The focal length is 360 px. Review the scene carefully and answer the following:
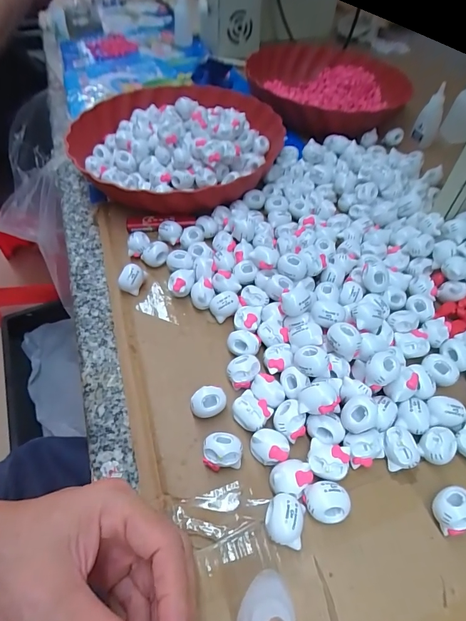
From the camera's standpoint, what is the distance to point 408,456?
0.229 metres

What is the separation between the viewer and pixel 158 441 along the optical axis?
0.823ft

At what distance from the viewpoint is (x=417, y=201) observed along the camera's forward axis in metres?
0.367

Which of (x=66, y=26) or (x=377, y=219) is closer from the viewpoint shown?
(x=377, y=219)

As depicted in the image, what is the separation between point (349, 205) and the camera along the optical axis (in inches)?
15.52

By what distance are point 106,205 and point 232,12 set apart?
50.2 cm

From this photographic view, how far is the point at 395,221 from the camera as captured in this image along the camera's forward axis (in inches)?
14.52

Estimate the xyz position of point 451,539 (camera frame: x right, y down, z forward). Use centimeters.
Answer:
(13.1, 13.8, 21.5)

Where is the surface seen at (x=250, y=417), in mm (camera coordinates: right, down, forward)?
(12, 73, 245)

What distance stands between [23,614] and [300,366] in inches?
7.61

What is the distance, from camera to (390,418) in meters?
0.246

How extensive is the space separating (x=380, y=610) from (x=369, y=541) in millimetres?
32

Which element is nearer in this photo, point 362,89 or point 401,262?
point 401,262

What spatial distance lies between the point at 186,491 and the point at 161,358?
0.331 feet

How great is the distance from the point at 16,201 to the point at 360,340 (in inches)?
24.18

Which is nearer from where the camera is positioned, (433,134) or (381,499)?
(381,499)

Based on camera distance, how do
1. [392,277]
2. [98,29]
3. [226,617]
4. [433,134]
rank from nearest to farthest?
[226,617] < [392,277] < [433,134] < [98,29]

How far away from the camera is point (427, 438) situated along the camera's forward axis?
23.8cm

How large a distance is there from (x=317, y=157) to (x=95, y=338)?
32.1 cm

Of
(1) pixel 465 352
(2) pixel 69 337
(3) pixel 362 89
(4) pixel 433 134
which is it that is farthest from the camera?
(2) pixel 69 337

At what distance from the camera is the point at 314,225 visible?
14.37 inches

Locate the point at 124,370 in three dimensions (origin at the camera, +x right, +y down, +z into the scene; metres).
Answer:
(-0.087, 0.049, 0.290)

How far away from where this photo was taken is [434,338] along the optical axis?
284mm
